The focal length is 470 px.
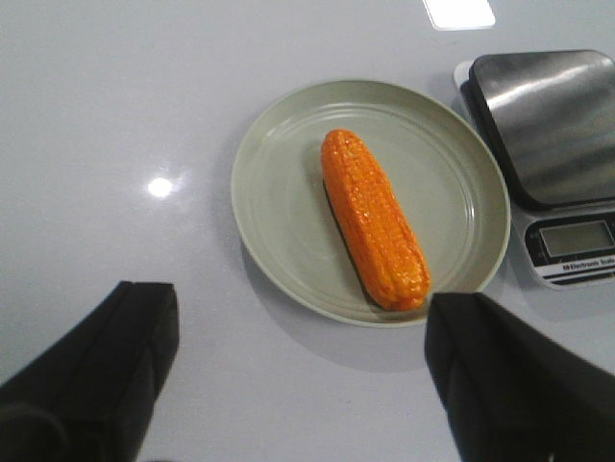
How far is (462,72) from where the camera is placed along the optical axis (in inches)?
15.60

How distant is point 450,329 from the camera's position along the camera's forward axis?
9.5cm

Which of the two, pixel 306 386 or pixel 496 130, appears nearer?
pixel 306 386

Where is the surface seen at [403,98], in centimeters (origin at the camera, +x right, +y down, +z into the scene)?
(7.6, -8.9, 37.9)

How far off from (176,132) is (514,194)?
25.6cm

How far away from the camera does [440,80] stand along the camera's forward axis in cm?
42.2

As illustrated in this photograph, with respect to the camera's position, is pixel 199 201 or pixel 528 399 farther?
pixel 199 201

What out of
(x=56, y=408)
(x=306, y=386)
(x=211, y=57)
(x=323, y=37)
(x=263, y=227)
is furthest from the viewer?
(x=323, y=37)

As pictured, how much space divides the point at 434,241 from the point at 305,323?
11.1 cm

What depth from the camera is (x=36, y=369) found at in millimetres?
78

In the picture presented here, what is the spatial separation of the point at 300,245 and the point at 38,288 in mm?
169

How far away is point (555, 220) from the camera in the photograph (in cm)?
34.0

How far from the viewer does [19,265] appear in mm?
308

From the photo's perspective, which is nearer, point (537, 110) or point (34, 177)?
point (34, 177)

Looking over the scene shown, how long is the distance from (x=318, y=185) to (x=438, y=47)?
0.644 ft

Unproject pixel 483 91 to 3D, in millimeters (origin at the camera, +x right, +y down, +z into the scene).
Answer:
(137, -92, 371)

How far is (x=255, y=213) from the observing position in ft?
1.079

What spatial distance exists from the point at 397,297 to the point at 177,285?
0.143 meters

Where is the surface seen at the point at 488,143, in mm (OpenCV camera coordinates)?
(139, -51, 365)

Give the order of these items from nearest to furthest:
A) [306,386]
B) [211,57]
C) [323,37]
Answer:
[306,386]
[211,57]
[323,37]

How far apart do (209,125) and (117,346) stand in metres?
0.304

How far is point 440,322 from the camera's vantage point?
0.325 ft

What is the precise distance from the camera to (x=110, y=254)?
1.042 ft
